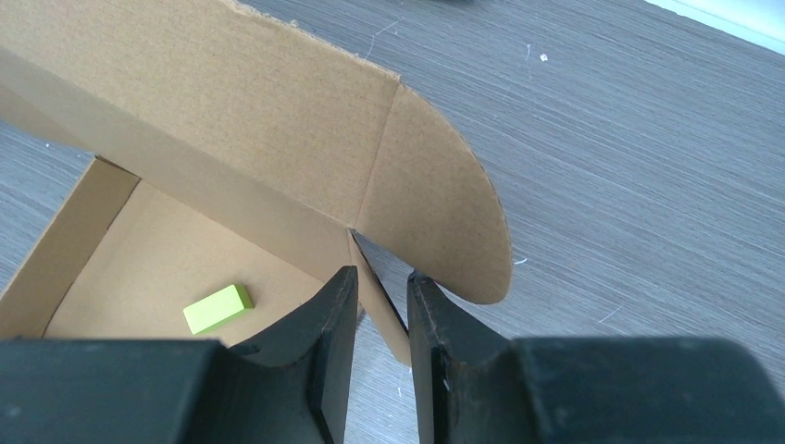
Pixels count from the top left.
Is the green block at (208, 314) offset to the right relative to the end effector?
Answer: No
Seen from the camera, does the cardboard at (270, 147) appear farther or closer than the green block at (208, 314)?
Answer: Closer
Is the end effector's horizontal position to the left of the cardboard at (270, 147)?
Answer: No
